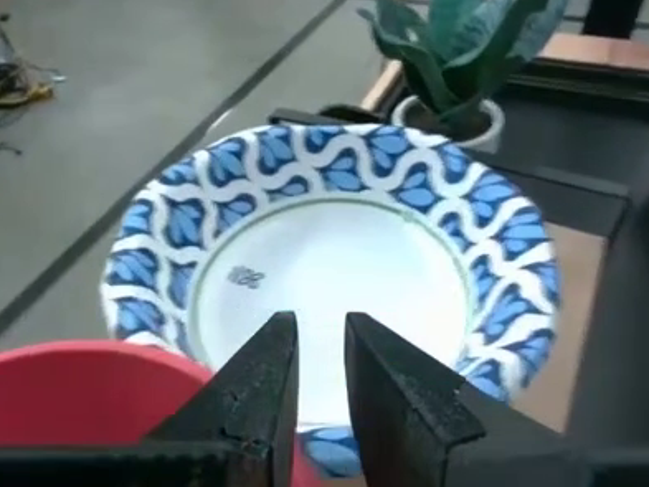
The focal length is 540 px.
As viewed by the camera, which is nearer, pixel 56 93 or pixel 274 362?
pixel 274 362

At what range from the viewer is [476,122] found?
489 millimetres

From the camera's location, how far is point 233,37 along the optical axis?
9.106 feet

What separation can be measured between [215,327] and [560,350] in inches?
6.15

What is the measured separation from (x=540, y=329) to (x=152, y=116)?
7.664 ft

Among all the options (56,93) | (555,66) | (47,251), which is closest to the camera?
(555,66)

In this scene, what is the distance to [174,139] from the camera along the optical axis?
2165 millimetres

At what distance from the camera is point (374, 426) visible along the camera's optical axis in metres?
0.08

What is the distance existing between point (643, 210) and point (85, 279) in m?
1.55

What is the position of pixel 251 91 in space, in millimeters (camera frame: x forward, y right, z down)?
(2392, -334, -686)

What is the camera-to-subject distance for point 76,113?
2.36 metres

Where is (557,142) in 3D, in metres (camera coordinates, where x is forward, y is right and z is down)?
(0.592, 0.245, -0.107)

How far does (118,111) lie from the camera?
234.8 centimetres

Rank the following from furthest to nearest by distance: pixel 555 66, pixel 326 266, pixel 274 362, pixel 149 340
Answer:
pixel 555 66
pixel 326 266
pixel 149 340
pixel 274 362

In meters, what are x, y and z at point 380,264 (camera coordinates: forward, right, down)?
(0.275, 0.027, 0.011)

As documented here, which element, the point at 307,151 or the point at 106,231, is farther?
the point at 106,231

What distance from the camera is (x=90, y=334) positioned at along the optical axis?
149.3 cm

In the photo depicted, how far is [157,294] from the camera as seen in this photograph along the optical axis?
22.9cm

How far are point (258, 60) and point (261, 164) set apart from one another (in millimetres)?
2474

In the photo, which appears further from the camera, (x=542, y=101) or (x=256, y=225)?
(x=542, y=101)

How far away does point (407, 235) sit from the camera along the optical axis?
0.914ft

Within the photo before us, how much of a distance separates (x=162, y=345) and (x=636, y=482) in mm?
187

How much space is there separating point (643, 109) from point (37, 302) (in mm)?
1606
